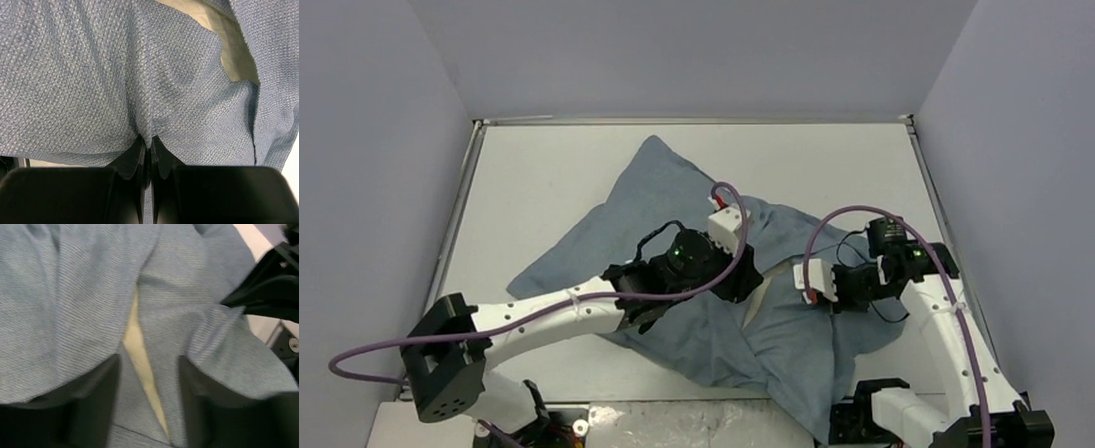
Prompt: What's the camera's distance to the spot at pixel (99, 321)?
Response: 21.6 cm.

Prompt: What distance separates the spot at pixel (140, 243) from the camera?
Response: 26.0 cm.

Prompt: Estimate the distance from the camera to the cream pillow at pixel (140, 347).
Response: 23.5 cm.

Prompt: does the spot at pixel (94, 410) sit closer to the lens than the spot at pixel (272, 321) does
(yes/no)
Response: Yes.

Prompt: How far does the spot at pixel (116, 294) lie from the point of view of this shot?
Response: 23.2 cm.

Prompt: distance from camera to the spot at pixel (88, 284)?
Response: 22.3 cm.

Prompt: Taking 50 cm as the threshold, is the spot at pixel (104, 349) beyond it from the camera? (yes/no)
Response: No.

